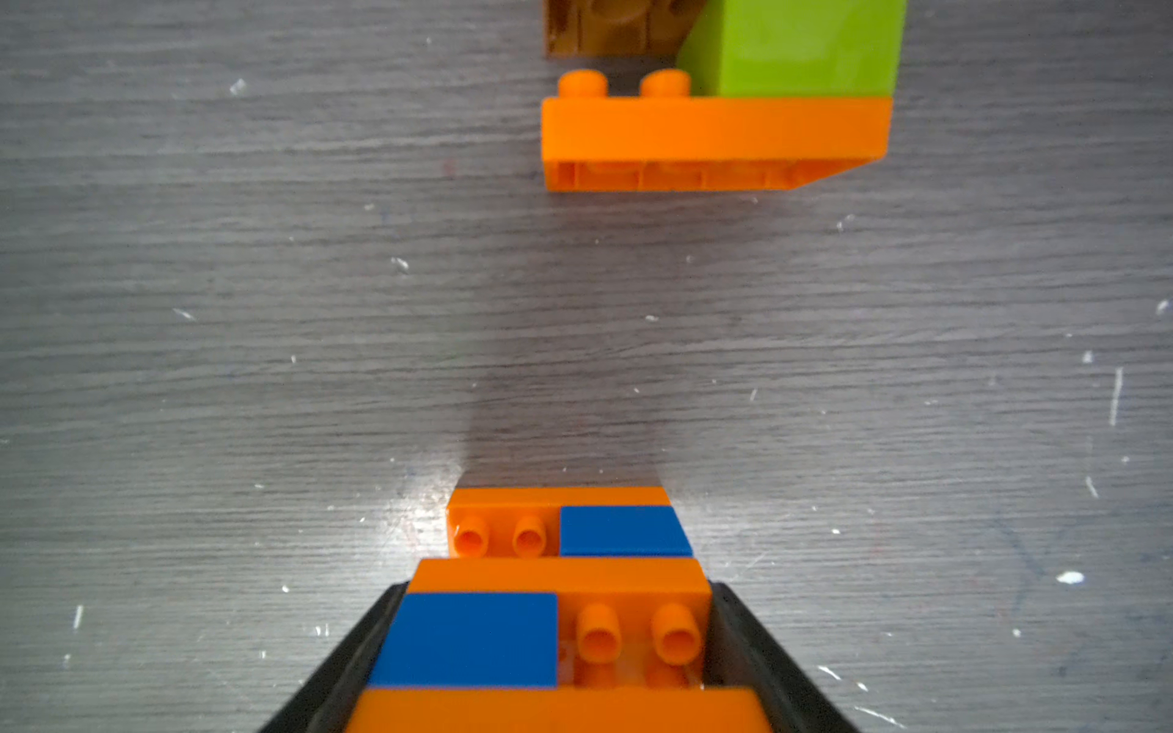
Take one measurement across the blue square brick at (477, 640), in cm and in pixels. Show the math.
Physical span ≈ 3.2 cm
Edges: (385, 640), (557, 640)
Span in the image = 557 - 385 = 172 px
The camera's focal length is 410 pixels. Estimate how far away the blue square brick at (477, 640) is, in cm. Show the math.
Depth = focal length · physical span / span in the image = 410 · 3.2 / 172 = 7.6 cm
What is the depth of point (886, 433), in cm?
11.8
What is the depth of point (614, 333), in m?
0.11
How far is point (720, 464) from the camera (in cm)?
12.1
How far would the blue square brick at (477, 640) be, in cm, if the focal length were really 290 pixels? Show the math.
Depth = focal length · physical span / span in the image = 290 · 3.2 / 172 = 5.4 cm
